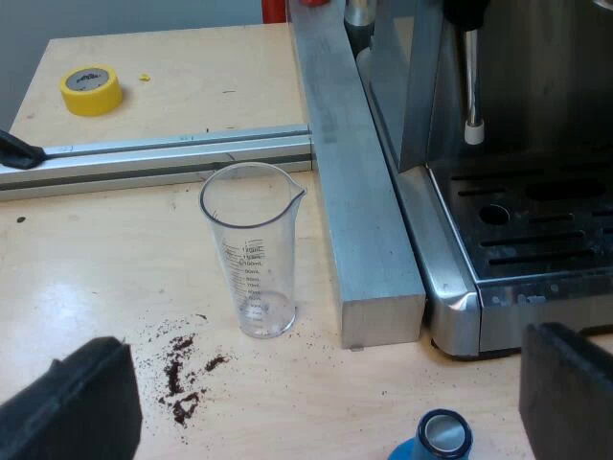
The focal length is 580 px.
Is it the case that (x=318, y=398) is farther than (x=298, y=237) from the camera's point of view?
No

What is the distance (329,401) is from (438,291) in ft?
0.31

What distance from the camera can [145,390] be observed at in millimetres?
365

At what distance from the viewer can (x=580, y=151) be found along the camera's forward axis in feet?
1.39

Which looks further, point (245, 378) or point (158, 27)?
point (158, 27)

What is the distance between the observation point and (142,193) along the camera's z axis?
491 millimetres

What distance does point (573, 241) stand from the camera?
36.5 centimetres

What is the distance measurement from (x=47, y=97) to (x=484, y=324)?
484 millimetres

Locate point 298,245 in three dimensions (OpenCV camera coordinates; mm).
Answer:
(-12, 1, 445)

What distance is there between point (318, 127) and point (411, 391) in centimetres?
22.0

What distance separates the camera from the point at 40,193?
48.9cm

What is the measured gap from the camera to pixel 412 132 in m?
0.40

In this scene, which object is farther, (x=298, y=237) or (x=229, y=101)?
(x=229, y=101)

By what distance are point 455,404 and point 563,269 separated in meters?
0.10

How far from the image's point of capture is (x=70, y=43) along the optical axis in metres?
0.66

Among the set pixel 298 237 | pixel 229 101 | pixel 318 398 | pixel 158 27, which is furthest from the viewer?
pixel 158 27

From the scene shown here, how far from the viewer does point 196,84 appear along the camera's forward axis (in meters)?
0.60

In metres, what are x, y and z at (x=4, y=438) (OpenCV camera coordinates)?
(-0.043, 0.027, 0.082)

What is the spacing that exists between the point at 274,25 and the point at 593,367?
2.150ft

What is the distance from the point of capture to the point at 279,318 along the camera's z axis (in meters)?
0.38

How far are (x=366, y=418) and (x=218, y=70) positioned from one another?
0.42 metres

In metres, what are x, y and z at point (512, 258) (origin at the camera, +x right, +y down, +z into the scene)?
(0.122, 0.008, 0.357)

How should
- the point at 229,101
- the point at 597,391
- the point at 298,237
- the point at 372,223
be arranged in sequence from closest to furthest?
the point at 597,391 → the point at 372,223 → the point at 298,237 → the point at 229,101
